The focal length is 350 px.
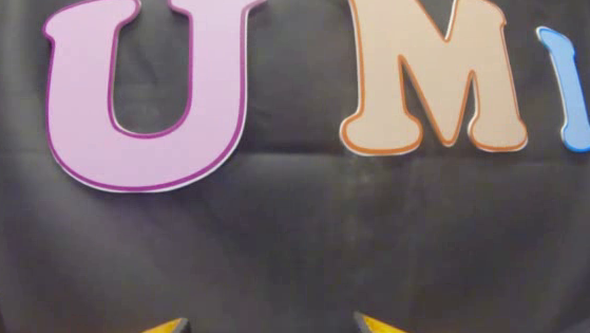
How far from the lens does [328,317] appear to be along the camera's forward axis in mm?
403

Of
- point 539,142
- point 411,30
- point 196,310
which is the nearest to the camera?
point 196,310

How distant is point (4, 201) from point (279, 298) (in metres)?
0.41

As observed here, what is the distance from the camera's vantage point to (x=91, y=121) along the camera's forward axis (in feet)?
1.24

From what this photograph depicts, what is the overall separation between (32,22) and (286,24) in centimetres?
39.5

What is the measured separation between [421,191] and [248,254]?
9.25 inches

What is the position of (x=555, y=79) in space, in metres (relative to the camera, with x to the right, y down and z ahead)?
(0.498, -0.200, 0.502)

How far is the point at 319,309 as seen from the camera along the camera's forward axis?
1.316ft

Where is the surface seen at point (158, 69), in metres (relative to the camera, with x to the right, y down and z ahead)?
(-0.167, -0.141, 0.391)

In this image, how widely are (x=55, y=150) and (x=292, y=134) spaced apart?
308 millimetres

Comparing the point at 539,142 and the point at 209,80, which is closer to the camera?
the point at 209,80

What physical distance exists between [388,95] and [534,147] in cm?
28.8

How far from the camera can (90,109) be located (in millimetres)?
378

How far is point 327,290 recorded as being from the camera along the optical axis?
0.40 meters

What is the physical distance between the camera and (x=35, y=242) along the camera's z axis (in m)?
0.35

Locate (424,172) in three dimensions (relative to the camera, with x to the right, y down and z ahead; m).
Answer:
(0.168, 0.007, 0.425)

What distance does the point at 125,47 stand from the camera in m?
0.39

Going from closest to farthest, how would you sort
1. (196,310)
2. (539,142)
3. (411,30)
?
(196,310) < (411,30) < (539,142)

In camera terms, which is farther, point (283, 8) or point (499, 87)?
point (499, 87)

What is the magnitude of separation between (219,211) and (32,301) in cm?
32.2

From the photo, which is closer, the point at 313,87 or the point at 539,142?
the point at 313,87

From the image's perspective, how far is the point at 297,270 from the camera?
39.9 cm

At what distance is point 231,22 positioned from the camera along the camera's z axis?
15.58 inches
